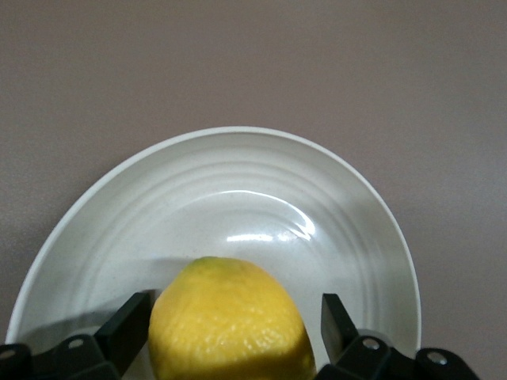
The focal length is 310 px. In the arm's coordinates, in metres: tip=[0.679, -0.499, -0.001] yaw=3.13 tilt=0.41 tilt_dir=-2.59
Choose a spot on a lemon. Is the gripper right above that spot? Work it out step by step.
Lemon: pixel (230, 321)
Spot straight below the gripper: (236, 309)
Error right in the image ≈ -0.020 m
Error up in the image ≈ 0.011 m (as if seen from straight overhead; perspective puts the point's pixel below the landing spot)
Image right, in the arm's axes = (cos(yaw), sin(yaw)) = (cos(3.13), sin(3.13)) = (-1.000, 0.012)
Image up, in the arm's axes = (-sin(yaw), cos(yaw)) = (-0.012, -1.000)
Move = error right * image right + error up * image up = -0.020 * (-1.000, 0.012) + 0.011 * (-0.012, -1.000) = (0.020, -0.011) m
Goal = tip + move = (0.679, -0.499) + (0.020, -0.011) = (0.699, -0.510) m
Distance to move = sqrt(0.020^2 + (-0.011)^2) = 0.023 m
Lined up (within 0.02 m)? 0.023 >= 0.02, so no
